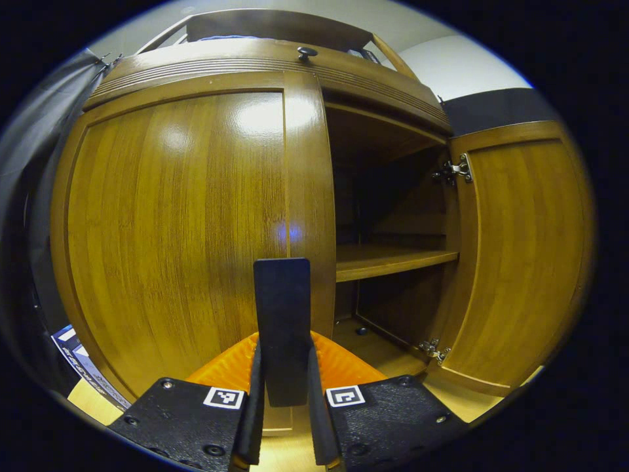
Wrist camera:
In this image, the depth of point [108, 265] is roughly 10.6 cm.
Measured from the camera, the farther of point [254, 355] and point [411, 132] is point [411, 132].
Point [108, 265] and point [383, 265] sit about 27.2 cm from each other.
The distance between the lens and point [383, 265] is 22.6 cm.
